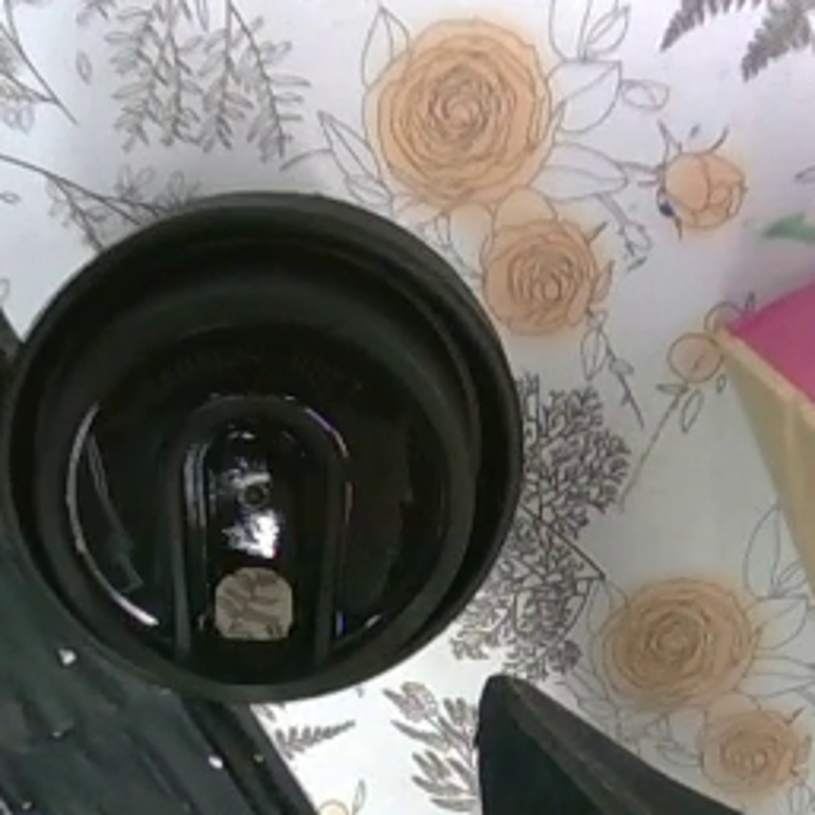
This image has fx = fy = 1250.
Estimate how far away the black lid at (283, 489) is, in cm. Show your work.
Physical size ≈ 8.1 cm
Edges: (145, 228), (379, 671)
Size in pixels = √((379 − 145)² + (671 − 228)²) = 501 px
Depth = focal length × physical size / size in pixels = 1250 × 8.1 / 501 = 20.2 cm
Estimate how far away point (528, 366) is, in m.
0.298
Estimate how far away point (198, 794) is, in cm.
35.5
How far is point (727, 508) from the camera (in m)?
0.310
